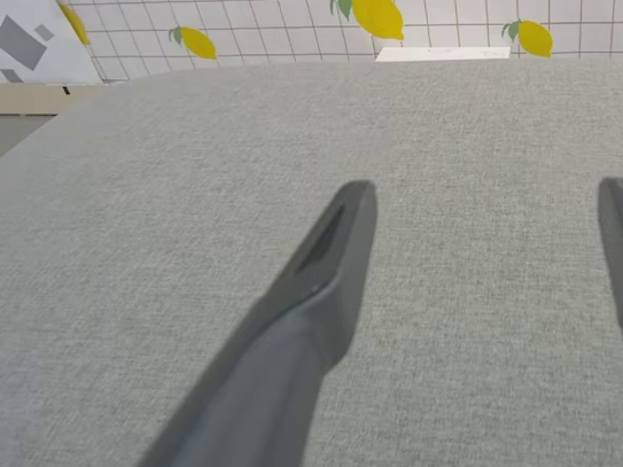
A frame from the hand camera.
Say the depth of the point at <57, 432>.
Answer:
Somewhere near 22.6 cm.
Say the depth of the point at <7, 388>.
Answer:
Somewhere near 24.9 cm.
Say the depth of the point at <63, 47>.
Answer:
Somewhere near 119.9 cm.
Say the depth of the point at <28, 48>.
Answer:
Somewhere near 123.9 cm.
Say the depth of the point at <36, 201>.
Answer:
Somewhere near 35.8 cm.
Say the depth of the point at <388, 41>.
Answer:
Somewhere near 91.9 cm.
